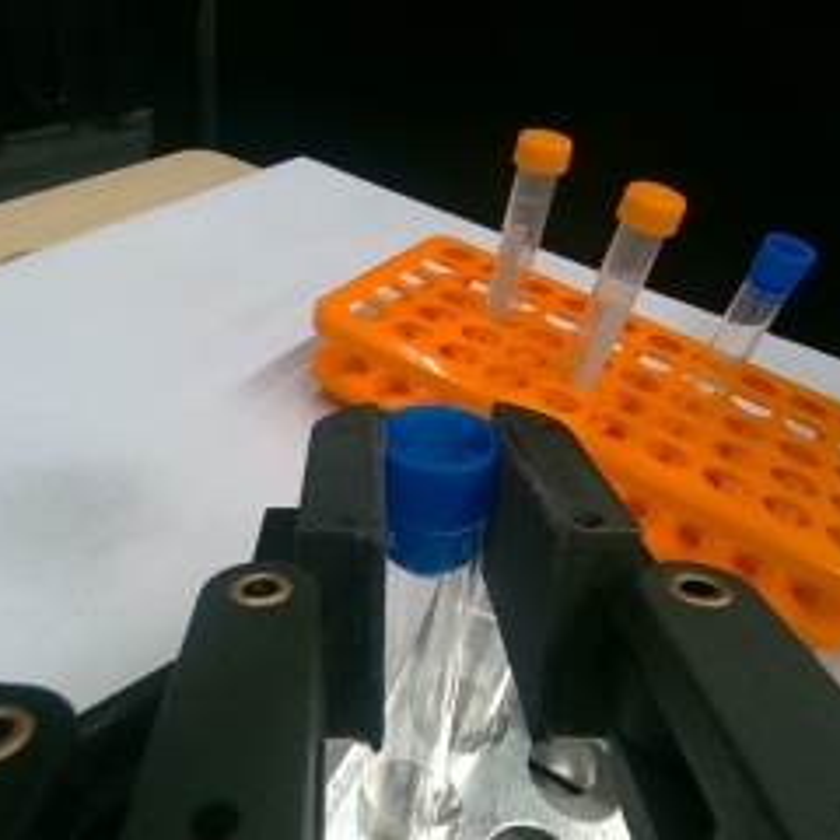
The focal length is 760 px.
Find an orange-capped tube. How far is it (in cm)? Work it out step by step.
Pixel: (540, 148)
Edge pixels: (500, 321), (548, 131)
Apparent size = sqrt((548 - 500)^2 + (321 - 131)^2) = 196 px
Physical size ≈ 8.1 cm
Distance = focal length * physical size / apparent size = 760 * 8.1 / 196 = 31.4 cm
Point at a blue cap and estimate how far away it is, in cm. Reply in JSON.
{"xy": [439, 435], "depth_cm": 10.1}
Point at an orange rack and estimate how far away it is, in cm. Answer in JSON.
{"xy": [757, 481], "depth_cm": 28.0}
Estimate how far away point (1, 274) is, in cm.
38.6
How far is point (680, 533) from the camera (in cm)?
28.9
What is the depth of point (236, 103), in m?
1.384
